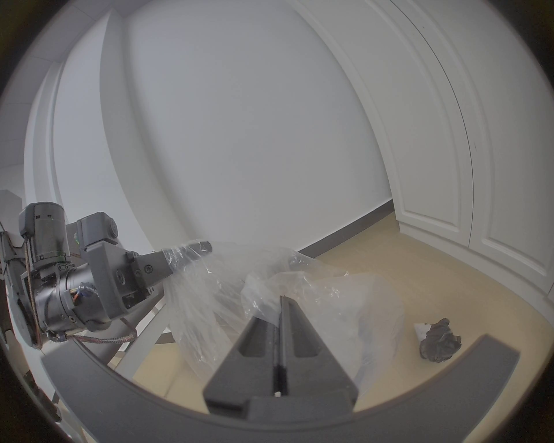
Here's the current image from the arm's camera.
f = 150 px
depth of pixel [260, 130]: 671 millimeters
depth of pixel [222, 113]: 621 millimeters
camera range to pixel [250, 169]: 718 millimeters
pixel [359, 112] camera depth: 682 millimeters
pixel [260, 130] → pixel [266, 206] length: 391 millimeters
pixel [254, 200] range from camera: 761 millimeters
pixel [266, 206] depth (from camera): 777 millimeters
